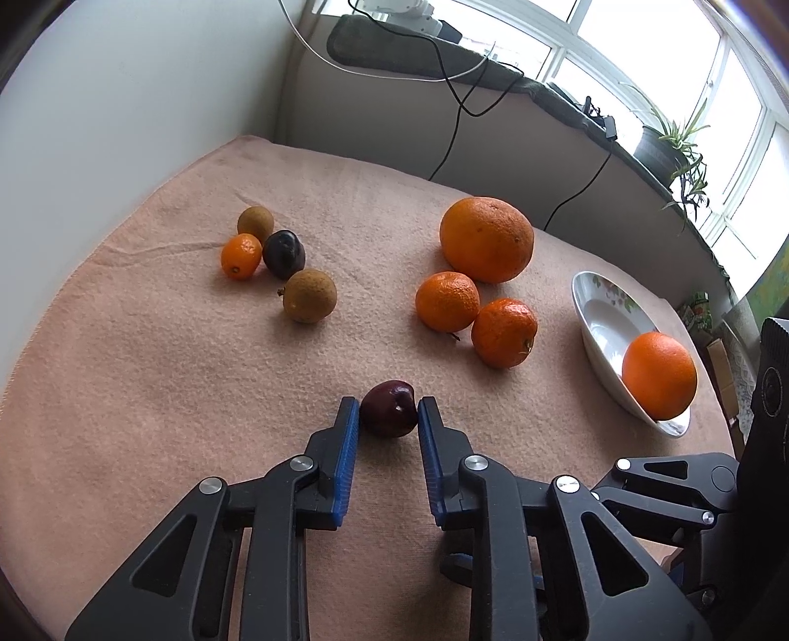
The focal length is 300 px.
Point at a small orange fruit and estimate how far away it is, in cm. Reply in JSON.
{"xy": [448, 299], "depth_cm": 16.1}
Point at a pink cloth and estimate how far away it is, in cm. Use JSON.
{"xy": [160, 374], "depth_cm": 10.5}
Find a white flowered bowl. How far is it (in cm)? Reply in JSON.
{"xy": [612, 319], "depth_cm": 24.7}
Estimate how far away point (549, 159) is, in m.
0.39
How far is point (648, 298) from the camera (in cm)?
38.5
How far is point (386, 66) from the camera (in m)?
0.31
